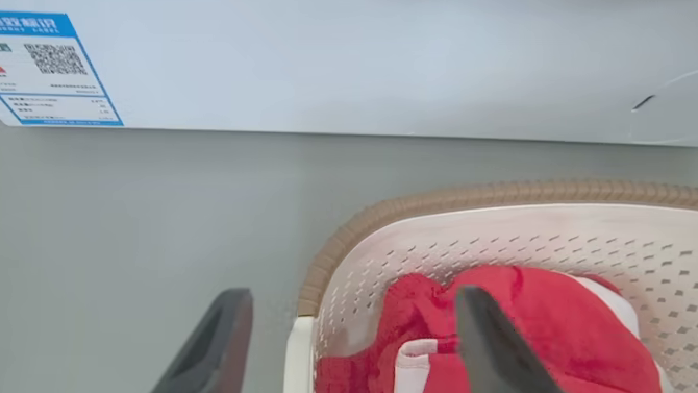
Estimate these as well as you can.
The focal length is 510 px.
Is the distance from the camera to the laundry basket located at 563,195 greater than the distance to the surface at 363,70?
no
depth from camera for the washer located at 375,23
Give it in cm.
27.1
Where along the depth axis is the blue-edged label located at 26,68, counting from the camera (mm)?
306
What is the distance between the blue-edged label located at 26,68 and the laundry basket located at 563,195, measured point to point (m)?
0.314
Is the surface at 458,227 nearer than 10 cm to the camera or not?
no
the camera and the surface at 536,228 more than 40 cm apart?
no
